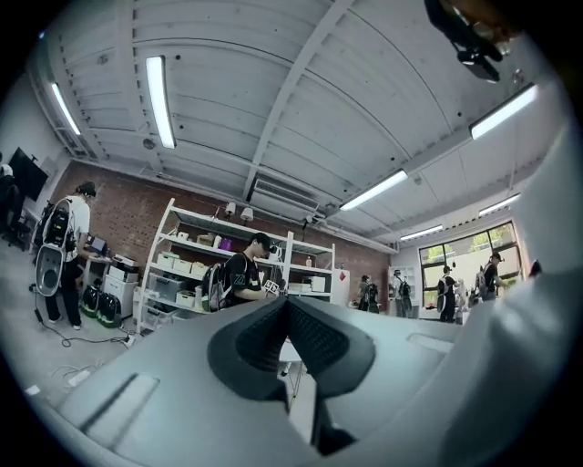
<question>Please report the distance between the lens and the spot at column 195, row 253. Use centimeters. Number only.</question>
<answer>213.3</answer>
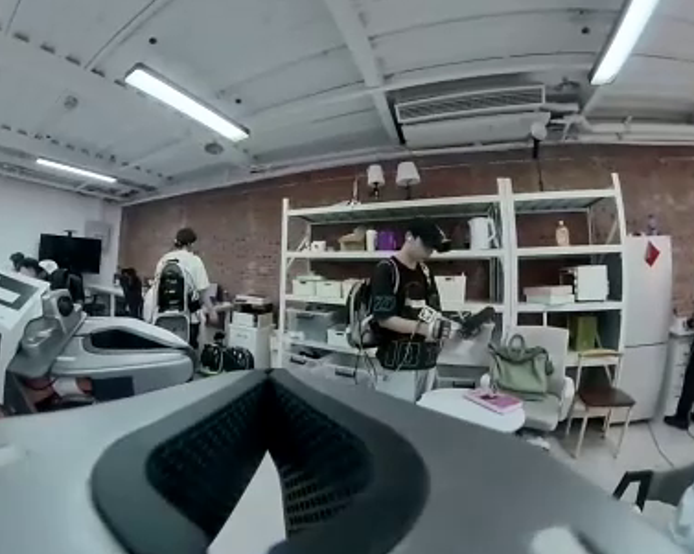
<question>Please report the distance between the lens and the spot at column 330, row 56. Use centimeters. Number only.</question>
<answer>172.2</answer>
